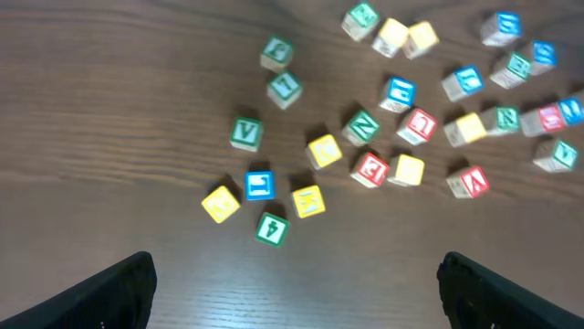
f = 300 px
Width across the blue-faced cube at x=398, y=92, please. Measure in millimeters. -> 40
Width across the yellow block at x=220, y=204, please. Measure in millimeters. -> 31
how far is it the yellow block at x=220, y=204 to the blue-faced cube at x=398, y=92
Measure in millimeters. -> 249
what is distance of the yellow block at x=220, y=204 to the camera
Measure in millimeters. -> 321
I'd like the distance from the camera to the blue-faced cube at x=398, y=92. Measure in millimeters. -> 362
